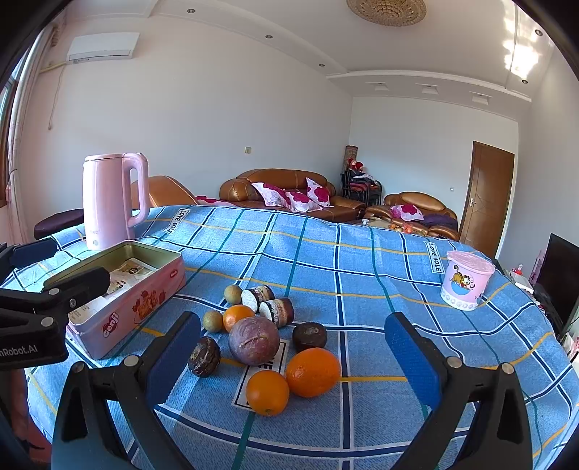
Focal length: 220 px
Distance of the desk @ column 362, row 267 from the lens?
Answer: About 1.4 feet from the camera.
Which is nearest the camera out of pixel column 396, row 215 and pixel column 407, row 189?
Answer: Pixel column 396, row 215, it seems.
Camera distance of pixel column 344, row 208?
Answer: That's 10.6 feet.
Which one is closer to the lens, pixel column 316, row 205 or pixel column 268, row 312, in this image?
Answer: Pixel column 268, row 312.
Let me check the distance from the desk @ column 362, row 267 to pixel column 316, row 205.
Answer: 8.4 feet
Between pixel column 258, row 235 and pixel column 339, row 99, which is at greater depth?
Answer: Pixel column 339, row 99 sits farther back.
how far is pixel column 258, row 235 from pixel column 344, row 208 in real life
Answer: About 9.7 feet, straight-line.
